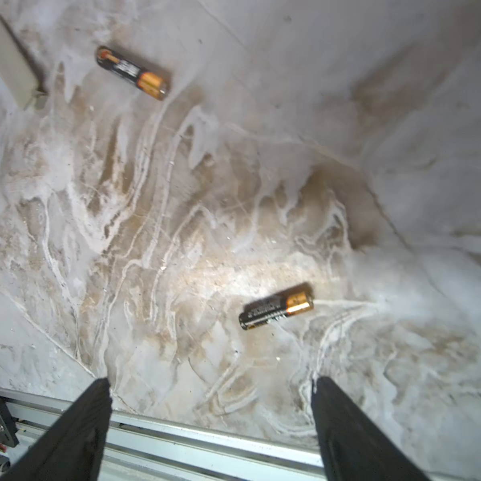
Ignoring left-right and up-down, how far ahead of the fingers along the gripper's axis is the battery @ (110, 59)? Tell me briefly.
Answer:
4.2 inches in the pointing direction.
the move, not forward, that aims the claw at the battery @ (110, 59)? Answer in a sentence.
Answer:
Shift 2.0 inches left and 4.0 inches up.
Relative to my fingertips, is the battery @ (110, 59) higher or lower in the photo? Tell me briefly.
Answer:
In the photo, the battery @ (110, 59) appears higher than the fingertips.
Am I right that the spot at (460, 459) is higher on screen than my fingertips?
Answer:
No.
